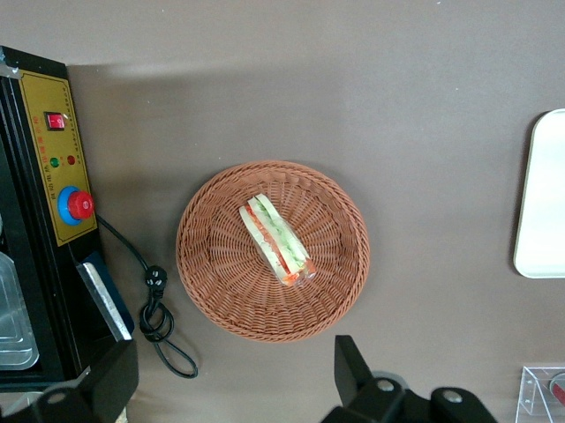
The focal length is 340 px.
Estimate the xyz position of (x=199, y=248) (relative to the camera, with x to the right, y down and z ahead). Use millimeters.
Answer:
(-136, 53, 548)

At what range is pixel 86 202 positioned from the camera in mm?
517

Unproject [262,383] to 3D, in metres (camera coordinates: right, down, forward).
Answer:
(-0.041, 0.313, 0.635)

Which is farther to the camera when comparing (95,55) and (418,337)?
(418,337)

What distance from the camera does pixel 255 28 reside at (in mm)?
496

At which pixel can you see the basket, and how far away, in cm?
(220, 292), 56.6 cm

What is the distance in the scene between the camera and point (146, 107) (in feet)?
1.733

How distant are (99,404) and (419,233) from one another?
1.709 feet

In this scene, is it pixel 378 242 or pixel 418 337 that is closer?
pixel 378 242

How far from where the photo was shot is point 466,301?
57.9cm

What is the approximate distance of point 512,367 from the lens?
60.4 centimetres

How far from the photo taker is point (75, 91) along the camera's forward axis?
527 millimetres

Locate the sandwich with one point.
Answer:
[277,238]

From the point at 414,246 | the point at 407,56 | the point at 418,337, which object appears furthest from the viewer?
the point at 418,337

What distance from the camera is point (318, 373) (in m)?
0.624

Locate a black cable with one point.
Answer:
(157,311)

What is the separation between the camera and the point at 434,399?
111 mm

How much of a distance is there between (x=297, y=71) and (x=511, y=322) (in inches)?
21.67

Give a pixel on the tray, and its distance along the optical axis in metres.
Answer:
[539, 198], 0.529 metres

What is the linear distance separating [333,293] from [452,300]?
21.0 cm

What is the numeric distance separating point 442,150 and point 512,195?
134 millimetres
